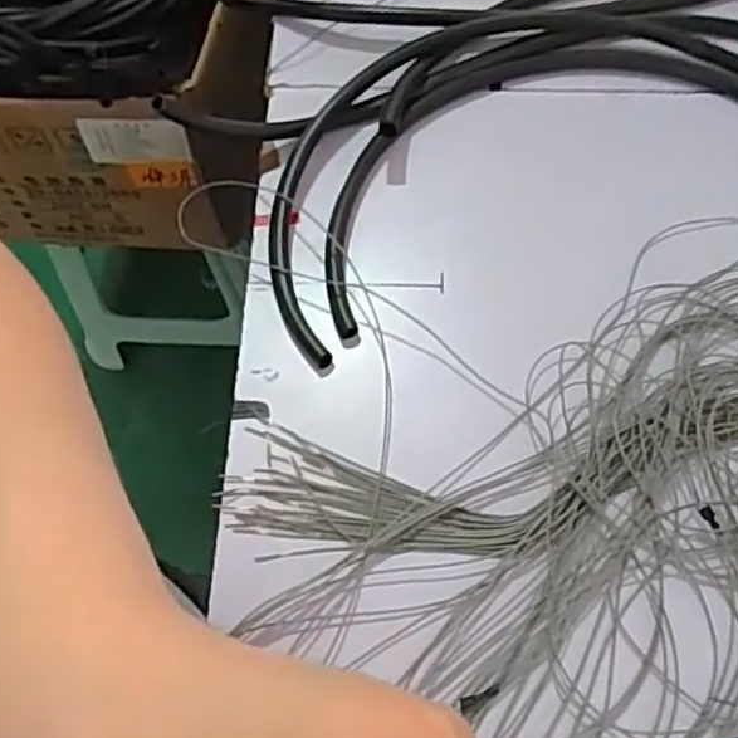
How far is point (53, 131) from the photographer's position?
79.9 cm

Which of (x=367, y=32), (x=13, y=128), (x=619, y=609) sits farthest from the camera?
(x=13, y=128)

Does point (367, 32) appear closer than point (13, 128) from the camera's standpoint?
Yes

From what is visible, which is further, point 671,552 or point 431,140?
point 431,140

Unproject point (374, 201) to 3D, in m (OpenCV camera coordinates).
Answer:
(0.005, -0.126, 0.618)

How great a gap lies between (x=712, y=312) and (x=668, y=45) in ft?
0.80

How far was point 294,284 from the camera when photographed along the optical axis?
0.59 meters

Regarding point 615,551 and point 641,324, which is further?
point 641,324

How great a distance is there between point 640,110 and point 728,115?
0.07m

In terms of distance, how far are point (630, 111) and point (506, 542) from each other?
1.167 ft

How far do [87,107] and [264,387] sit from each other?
1.221 ft

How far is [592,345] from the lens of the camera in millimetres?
543

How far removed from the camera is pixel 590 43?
654mm

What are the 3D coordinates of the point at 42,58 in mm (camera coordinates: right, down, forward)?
(-280, -269, 737)

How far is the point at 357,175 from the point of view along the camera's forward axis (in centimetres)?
62.5

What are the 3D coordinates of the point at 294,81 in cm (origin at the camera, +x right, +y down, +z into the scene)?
(-5.8, -23.4, 67.2)

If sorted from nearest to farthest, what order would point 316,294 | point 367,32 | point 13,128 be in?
point 316,294 → point 367,32 → point 13,128

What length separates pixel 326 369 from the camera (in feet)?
1.83

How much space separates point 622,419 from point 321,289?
0.23 m

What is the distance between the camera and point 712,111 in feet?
2.01

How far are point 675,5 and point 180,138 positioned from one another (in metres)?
0.46

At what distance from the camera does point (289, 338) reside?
1.881 feet

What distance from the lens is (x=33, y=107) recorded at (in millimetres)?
772
